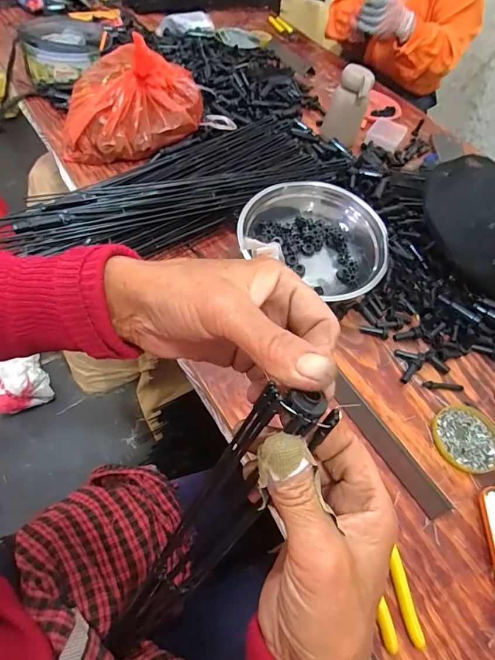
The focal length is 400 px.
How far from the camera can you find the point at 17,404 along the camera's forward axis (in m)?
1.154

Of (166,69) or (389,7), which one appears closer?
(166,69)

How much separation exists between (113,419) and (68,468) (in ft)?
0.594

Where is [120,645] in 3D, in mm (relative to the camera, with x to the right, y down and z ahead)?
(-140, 350, 439)

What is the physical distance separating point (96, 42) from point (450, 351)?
102.0cm

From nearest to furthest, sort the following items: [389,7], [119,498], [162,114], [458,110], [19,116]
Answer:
[119,498]
[162,114]
[389,7]
[458,110]
[19,116]

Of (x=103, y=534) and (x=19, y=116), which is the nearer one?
(x=103, y=534)

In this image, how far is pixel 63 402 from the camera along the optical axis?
1226 mm

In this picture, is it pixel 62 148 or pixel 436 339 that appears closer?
pixel 436 339

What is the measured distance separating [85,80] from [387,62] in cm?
95.9

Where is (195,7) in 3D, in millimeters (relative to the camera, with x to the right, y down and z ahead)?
(-158, -973, 1194)

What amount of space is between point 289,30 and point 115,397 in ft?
4.347

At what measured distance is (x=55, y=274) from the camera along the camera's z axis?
0.786ft

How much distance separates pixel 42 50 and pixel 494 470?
1079 mm

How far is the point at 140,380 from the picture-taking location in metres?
1.222

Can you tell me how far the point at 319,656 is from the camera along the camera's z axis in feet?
0.562

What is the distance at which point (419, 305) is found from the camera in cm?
60.6

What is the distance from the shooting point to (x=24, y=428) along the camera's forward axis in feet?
3.785

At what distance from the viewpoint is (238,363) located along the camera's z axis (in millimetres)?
253

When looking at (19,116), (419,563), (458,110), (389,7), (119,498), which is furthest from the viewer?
(19,116)

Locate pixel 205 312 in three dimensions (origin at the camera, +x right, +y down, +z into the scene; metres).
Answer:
(-0.020, -0.008, 0.189)

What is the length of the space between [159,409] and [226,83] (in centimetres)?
90.6

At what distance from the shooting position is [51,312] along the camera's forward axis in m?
0.249
